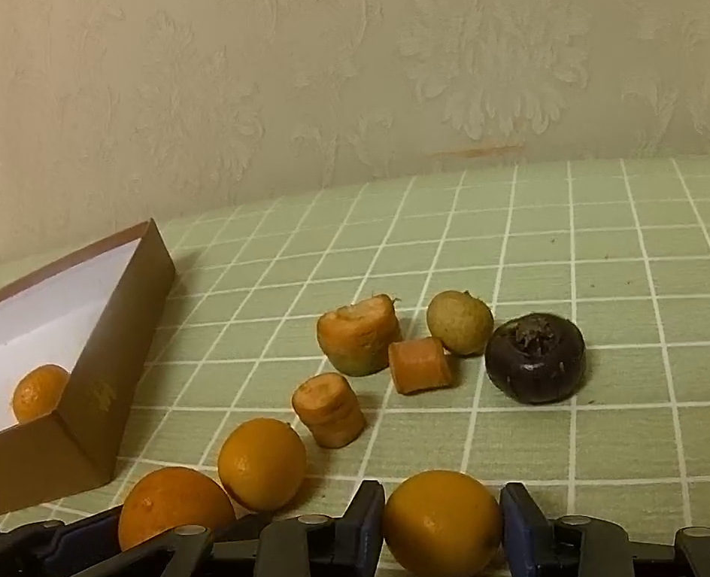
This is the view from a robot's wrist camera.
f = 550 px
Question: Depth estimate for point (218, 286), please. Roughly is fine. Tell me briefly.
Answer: From the viewpoint of this photo, point (218, 286) is 0.37 meters away.

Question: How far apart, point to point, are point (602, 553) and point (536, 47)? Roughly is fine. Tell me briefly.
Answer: The straight-line distance between point (602, 553) and point (536, 47) is 0.38 meters.

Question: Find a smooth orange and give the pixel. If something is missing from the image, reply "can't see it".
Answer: (442, 522)

